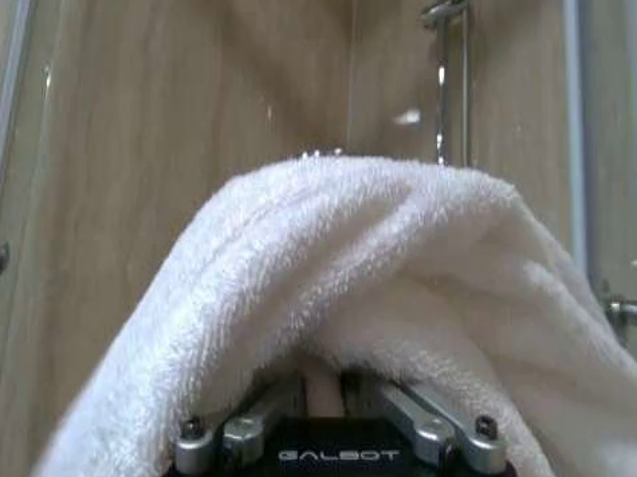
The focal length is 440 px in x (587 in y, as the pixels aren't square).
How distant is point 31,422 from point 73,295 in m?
0.178

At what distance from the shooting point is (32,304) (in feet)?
2.508

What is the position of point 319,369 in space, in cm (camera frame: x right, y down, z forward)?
(0.0, 3.5, 15.8)

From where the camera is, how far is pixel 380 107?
1.185 m

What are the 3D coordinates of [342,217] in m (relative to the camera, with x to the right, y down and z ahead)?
(0.008, -0.005, 0.145)

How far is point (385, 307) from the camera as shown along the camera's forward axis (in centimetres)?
15.4

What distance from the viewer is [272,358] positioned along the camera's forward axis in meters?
0.142

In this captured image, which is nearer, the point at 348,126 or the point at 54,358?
the point at 54,358

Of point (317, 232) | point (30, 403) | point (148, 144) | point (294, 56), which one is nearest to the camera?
point (317, 232)

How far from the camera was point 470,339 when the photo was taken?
6.52 inches

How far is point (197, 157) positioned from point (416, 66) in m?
0.563

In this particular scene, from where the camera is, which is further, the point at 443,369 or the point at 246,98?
the point at 246,98

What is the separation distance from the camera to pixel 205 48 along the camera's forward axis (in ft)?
3.377

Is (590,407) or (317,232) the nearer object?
(317,232)

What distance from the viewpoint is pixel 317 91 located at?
3.970 ft

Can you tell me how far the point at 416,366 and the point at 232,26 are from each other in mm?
1050

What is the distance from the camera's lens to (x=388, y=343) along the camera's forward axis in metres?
0.153

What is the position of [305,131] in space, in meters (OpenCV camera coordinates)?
(-0.039, -0.216, 1.175)

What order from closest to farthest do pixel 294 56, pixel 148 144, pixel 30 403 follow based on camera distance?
pixel 30 403, pixel 148 144, pixel 294 56

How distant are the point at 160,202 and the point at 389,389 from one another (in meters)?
0.872

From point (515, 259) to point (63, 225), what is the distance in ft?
2.812

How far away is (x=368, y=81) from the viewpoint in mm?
1235

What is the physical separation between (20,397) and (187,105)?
0.548m
